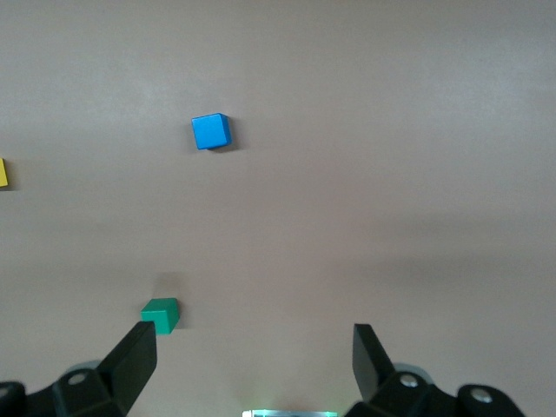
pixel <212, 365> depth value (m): 0.666
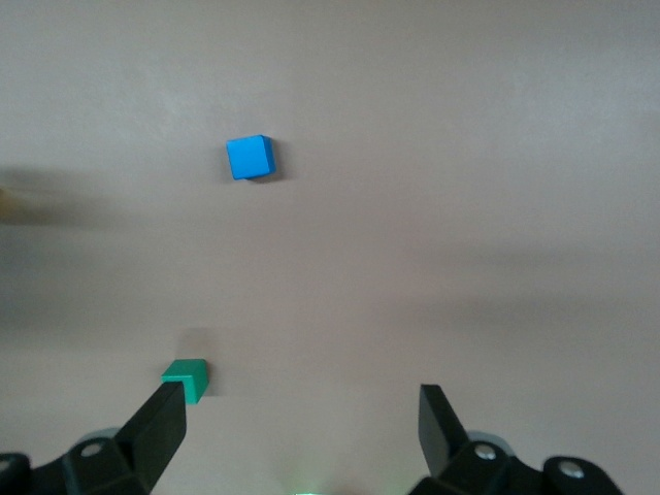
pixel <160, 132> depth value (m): 0.548
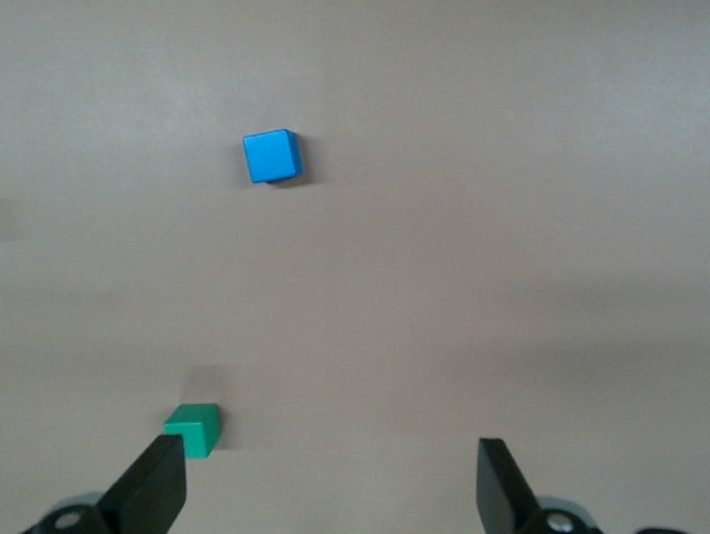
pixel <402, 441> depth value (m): 0.635
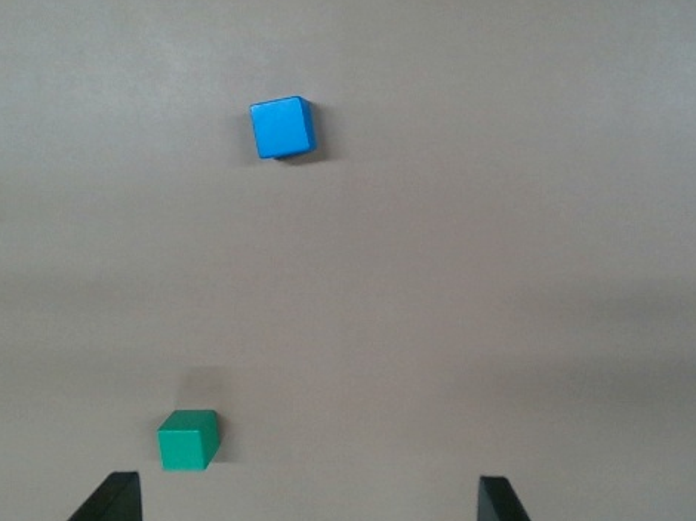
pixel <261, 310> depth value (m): 0.614
